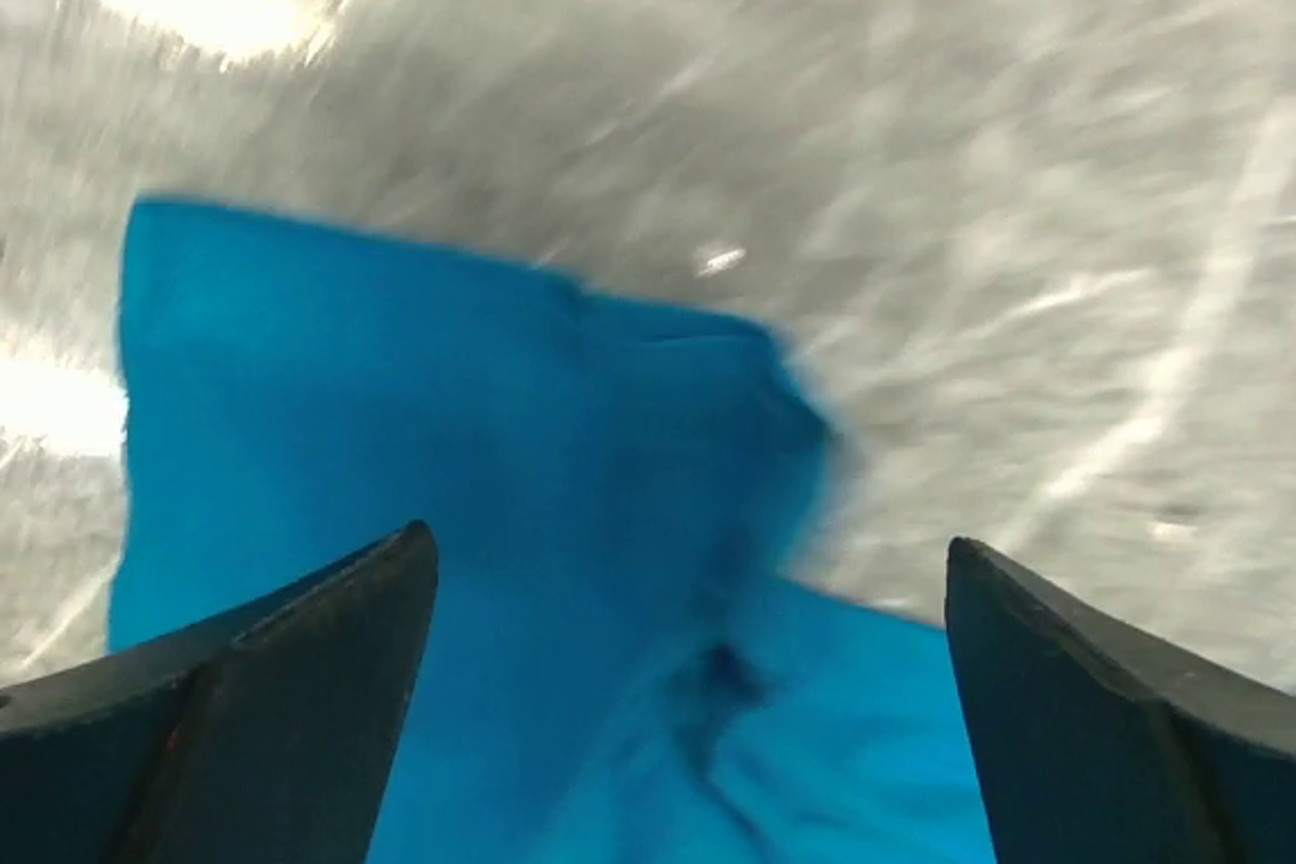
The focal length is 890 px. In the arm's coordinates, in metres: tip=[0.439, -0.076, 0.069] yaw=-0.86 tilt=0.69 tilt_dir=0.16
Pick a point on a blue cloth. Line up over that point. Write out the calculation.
Blue cloth: at (684, 769)
Spot straight below the gripper: (600, 458)
Gap right in the picture ≈ 0.019 m
Gap up in the picture ≈ -0.088 m
Picture right, in the arm's axes = (cos(yaw), sin(yaw)) = (cos(-0.86), sin(-0.86)) = (0.652, -0.758)
Picture up, in the arm's axes = (-sin(yaw), cos(yaw)) = (0.758, 0.652)
Move = gap right · picture right + gap up · picture up = 0.019 · (0.652, -0.758) + (-0.088) · (0.758, 0.652) = (-0.054, -0.072) m
Goal = tip + move = (0.439, -0.076) + (-0.054, -0.072) = (0.385, -0.148) m
Distance to move = √((-0.054)² + (-0.072)²) = 0.090 m
Already lined up (within 0.02 m)? 0.090 ≥ 0.02, so no
